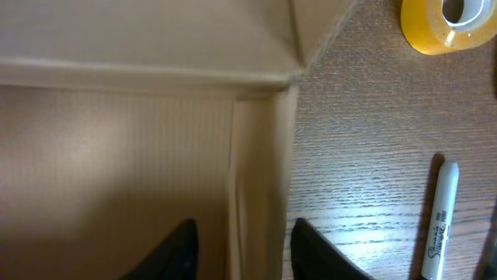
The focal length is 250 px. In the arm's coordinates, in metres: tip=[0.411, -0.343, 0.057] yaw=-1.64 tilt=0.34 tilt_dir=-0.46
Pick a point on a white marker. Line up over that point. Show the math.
White marker: at (437, 241)
Spot straight below the gripper: (234, 180)
Error right in the picture ≈ 0.143 m
Error up in the picture ≈ -0.046 m
Picture right, in the arm's axes = (cos(yaw), sin(yaw)) = (cos(-1.64), sin(-1.64)) = (-0.069, -0.998)
Picture up, in the arm's axes = (-sin(yaw), cos(yaw)) = (0.998, -0.069)
Move = error right × picture right + error up × picture up = 0.143 × (-0.069, -0.998) + (-0.046) × (0.998, -0.069) = (-0.056, -0.140) m
Goal = tip + move = (0.411, -0.343) + (-0.056, -0.140) = (0.355, -0.483) m
Distance to move = √((-0.056)² + (-0.140)²) = 0.151 m
Lined up before moving (within 0.02 m)? 0.151 ≥ 0.02, so no
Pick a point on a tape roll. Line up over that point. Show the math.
Tape roll: at (437, 36)
Spot straight below the gripper: (234, 180)
Error right in the picture ≈ 0.115 m
Error up in the picture ≈ 0.088 m
Picture right, in the arm's axes = (cos(yaw), sin(yaw)) = (cos(-1.64), sin(-1.64)) = (-0.069, -0.998)
Picture up, in the arm's axes = (-sin(yaw), cos(yaw)) = (0.998, -0.069)
Move = error right × picture right + error up × picture up = 0.115 × (-0.069, -0.998) + 0.088 × (0.998, -0.069) = (0.080, -0.121) m
Goal = tip + move = (0.411, -0.343) + (0.080, -0.121) = (0.491, -0.464) m
Distance to move = √(0.080² + (-0.121)²) = 0.145 m
Lined up before moving (within 0.02 m)? 0.145 ≥ 0.02, so no
